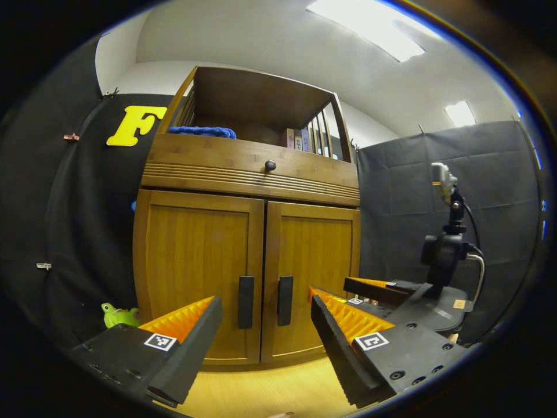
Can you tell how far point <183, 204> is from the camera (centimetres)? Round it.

About 35 centimetres.

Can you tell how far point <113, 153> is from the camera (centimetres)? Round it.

About 63 centimetres.

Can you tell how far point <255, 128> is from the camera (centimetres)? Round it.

About 88 centimetres.

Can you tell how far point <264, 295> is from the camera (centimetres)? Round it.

About 38 centimetres.

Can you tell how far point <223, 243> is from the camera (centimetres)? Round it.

About 37 centimetres.

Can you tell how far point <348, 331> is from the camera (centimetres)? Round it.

About 8 centimetres.

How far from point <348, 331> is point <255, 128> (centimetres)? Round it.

About 98 centimetres.

